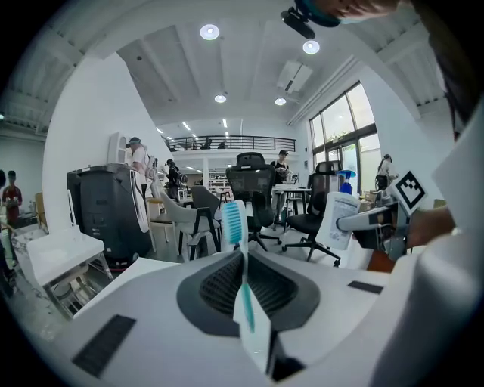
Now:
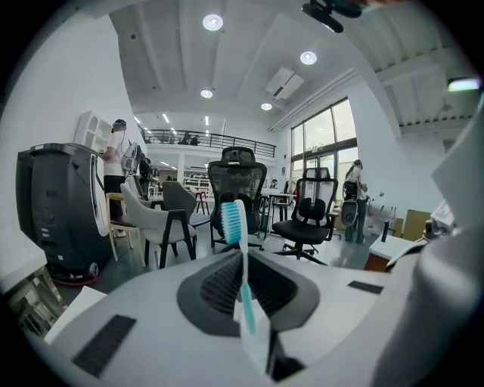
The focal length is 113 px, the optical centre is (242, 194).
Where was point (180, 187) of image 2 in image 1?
[204, 189]
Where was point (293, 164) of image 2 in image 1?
[315, 156]
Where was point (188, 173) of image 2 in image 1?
[213, 175]
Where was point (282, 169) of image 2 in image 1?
[304, 163]
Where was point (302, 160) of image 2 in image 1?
[323, 152]
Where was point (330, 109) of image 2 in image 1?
[345, 96]
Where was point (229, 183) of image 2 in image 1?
[244, 183]
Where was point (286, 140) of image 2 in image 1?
[305, 133]
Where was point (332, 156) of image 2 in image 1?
[354, 145]
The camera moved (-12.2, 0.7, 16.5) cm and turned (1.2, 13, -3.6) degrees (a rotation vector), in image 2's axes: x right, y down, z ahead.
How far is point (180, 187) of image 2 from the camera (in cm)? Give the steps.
Match in image 1: (204, 189)
Lens distortion: too large to triangulate
Estimated depth: about 89.7 cm
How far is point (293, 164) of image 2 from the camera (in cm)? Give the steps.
Match in image 1: (315, 156)
Lens distortion: too large to triangulate
Estimated depth: about 533.4 cm
